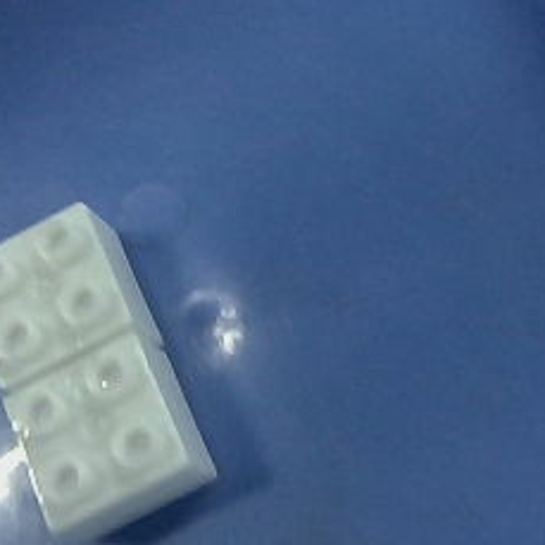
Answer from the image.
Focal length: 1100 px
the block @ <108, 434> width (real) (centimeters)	3.4
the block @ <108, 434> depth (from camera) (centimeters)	22.4
